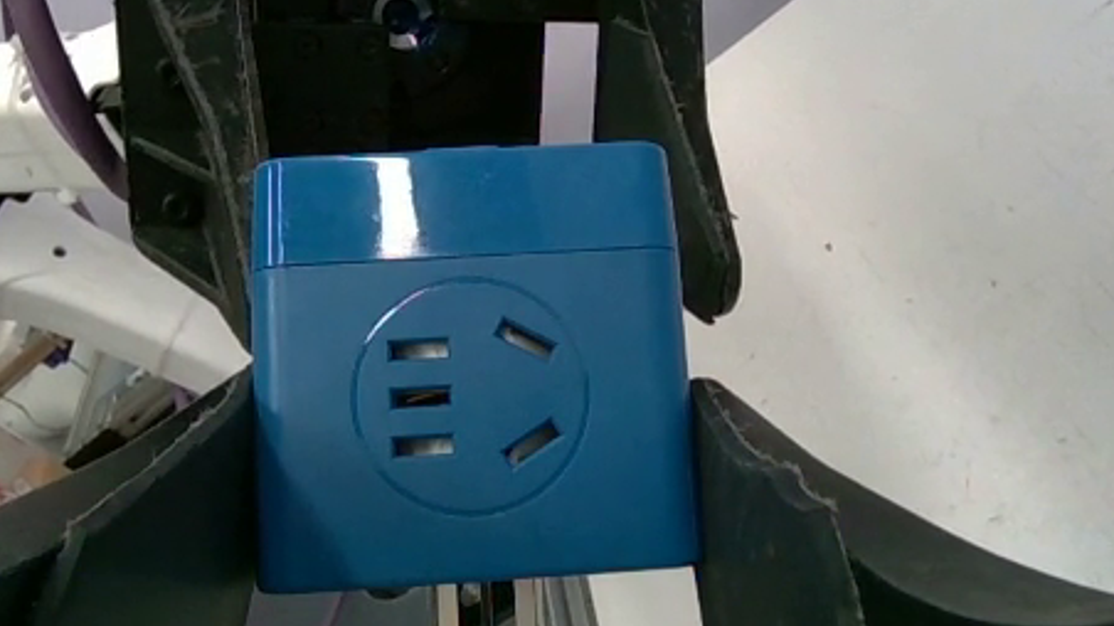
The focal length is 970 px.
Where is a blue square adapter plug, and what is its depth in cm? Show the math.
Location: (471, 380)
Edges: (454, 148), (479, 579)
Size in the image = sqrt((479 - 454)**2 + (579 - 148)**2) = 432 px
True size ~ 5.7 cm
Depth = focal length * true size / size in the image = 970 * 5.7 / 432 = 12.8 cm
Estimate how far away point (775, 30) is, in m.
0.740
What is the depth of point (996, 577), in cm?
7.3
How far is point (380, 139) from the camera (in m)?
0.235
